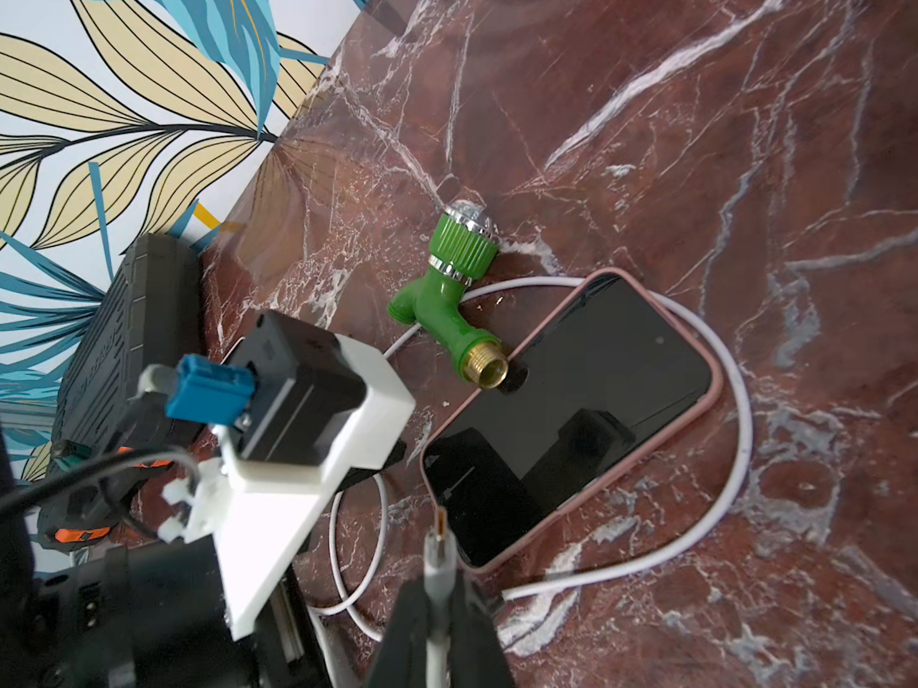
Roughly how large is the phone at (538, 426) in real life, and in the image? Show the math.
Real size ~ 14.7 cm
Endpoints: (438, 504), (676, 321)
Size in the image = sqrt((676 - 438)**2 + (504 - 321)**2) = 300 px
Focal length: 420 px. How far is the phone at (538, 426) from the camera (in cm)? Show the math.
Depth = focal length * real size / size in the image = 420 * 14.7 / 300 = 20.6 cm
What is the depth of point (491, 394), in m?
0.23
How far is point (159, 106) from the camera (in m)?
0.47
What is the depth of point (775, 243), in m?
0.17
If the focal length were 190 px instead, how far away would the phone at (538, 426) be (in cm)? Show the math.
Depth = focal length * real size / size in the image = 190 * 14.7 / 300 = 9.3 cm
